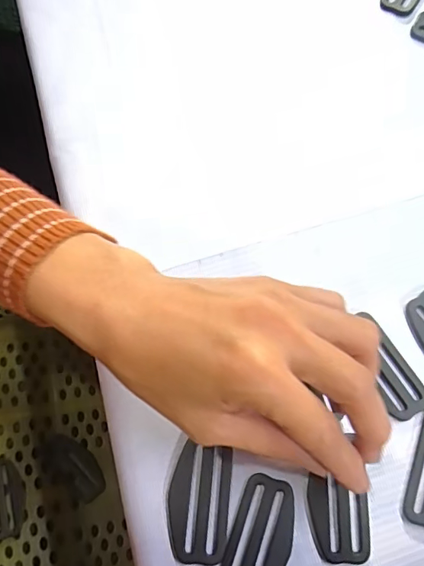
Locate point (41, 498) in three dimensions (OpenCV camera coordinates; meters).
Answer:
(-0.136, 0.173, 0.378)

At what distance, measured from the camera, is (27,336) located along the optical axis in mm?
433

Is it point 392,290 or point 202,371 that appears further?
point 392,290

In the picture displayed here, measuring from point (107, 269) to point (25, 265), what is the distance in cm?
3.4

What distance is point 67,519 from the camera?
0.375 m

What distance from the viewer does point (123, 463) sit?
23.2cm

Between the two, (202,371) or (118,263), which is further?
(118,263)

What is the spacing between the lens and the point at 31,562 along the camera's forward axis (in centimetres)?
35.8

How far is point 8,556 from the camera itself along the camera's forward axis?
1.171ft

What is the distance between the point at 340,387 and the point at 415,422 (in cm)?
8.3

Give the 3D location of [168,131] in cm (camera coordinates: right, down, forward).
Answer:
(-3.1, -11.0, 36.4)

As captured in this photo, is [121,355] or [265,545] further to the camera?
[265,545]

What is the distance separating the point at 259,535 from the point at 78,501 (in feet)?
0.717

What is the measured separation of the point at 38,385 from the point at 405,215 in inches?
12.79

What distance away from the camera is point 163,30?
0.363 meters

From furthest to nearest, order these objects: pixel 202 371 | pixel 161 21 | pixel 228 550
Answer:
pixel 161 21 → pixel 228 550 → pixel 202 371

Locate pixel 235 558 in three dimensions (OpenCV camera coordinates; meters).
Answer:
(0.011, 0.129, 0.212)

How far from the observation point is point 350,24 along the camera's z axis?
360 mm

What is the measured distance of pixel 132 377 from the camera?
192mm

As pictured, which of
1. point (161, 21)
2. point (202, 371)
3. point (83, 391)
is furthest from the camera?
point (83, 391)

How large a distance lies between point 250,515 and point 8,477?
0.246 m

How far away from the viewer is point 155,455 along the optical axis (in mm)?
231

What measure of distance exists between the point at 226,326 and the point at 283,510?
10.7 centimetres
